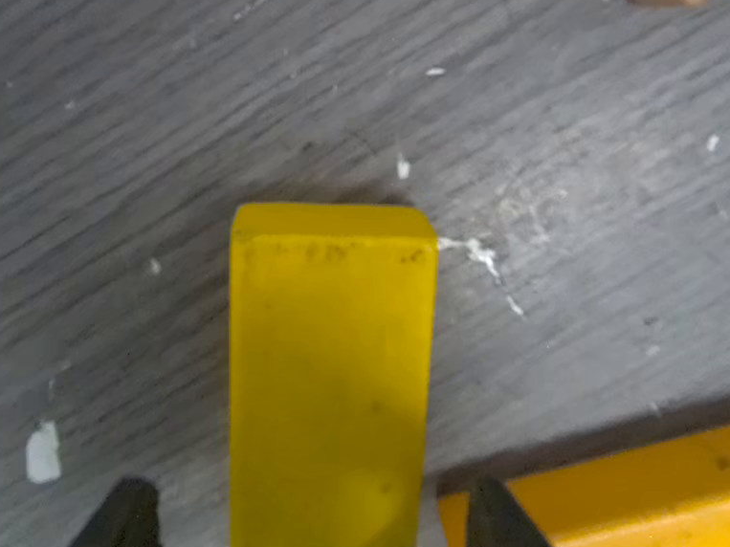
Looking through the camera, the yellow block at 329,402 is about 3.8 in away.
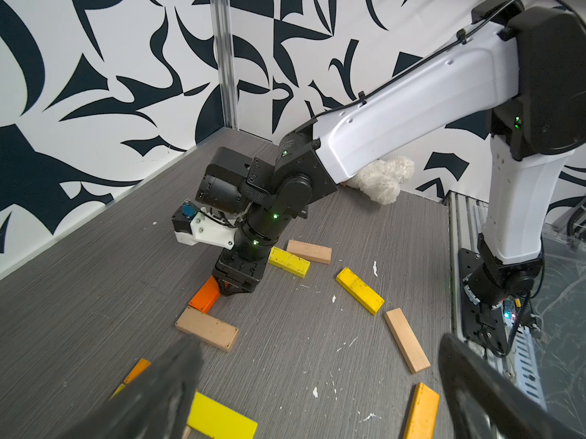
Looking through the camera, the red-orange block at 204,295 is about 16.6 in away.
